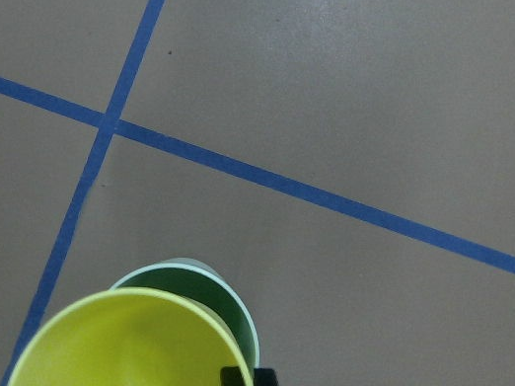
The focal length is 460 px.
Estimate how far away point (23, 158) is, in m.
0.292
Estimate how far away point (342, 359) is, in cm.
28.6
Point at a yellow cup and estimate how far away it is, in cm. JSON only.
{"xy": [126, 336], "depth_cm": 20.2}
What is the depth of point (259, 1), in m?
0.304
